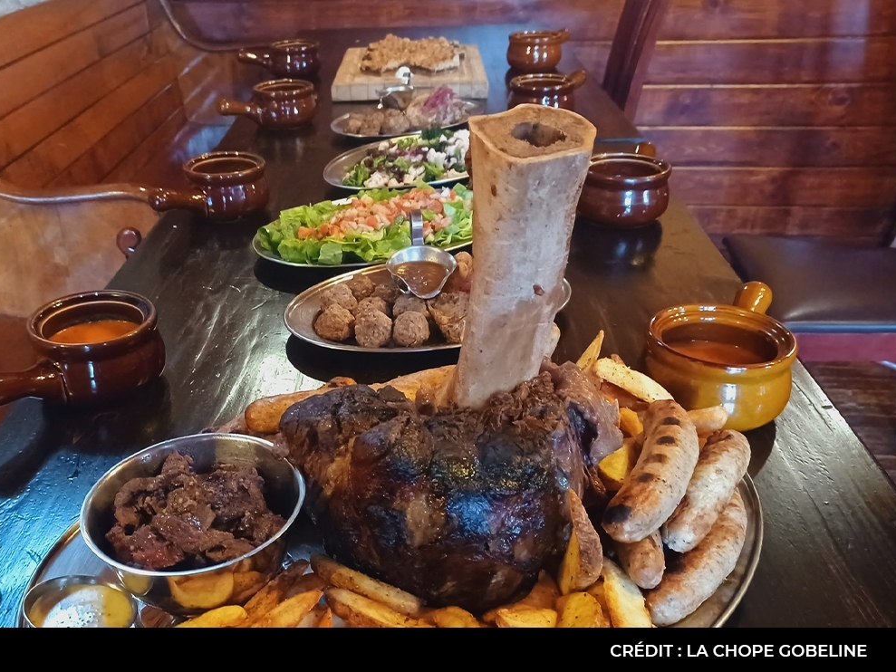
- dist the metal plate of meatballs located at <389, 310> to the salad plate located at <365, 226>?
- About 6.7 inches.
- What's farther from the viewpoint: the metal serving platter located at <313, 546> or the brown ceramic crock with handle located at <80, 360>?
- The brown ceramic crock with handle.
- the depth at the chunk of cooked meat located at <443, 486>?
- About 21.2 inches.
- From where this photo was taken, how far away is the stainless steel bowl located at <208, 577>?
- About 21.1 inches.
- What's the distance from my viewpoint to the salad plate located at <365, 226>?
- About 38.5 inches.
- The spot at <490, 272> or the metal plate of meatballs located at <389, 310>, farther from camera?
- The metal plate of meatballs located at <389, 310>.
- Need to know the nearer one: the spot at <338, 524> or the spot at <180, 411>.
- The spot at <338, 524>.
